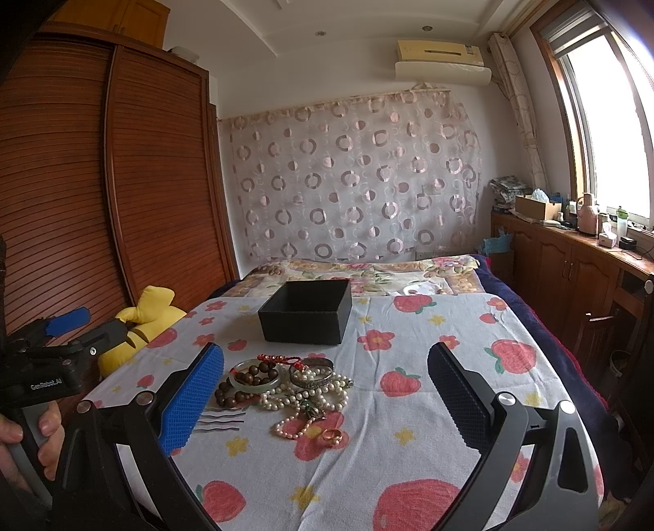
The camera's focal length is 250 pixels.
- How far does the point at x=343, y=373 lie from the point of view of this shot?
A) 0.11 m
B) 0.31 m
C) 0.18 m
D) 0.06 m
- B)
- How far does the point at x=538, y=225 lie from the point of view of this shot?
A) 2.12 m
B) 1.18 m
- B)
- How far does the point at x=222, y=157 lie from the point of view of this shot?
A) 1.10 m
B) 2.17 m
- B)
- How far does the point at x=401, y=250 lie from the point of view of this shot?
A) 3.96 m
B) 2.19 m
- B)
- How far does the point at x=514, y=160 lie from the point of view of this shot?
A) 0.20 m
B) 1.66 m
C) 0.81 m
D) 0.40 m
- B)
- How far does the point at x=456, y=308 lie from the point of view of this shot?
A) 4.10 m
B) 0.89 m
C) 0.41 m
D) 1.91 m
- C)
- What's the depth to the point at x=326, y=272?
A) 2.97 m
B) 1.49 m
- B)
